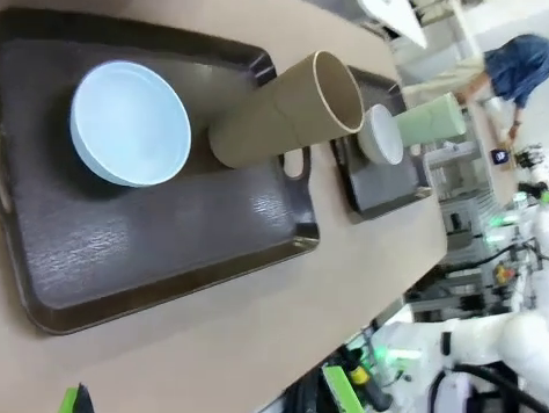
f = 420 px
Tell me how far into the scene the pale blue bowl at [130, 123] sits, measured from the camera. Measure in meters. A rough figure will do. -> 0.36 meters.
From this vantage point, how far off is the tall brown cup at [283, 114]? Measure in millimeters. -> 384 millimeters.
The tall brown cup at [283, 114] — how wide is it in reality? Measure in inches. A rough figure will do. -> 3 inches.
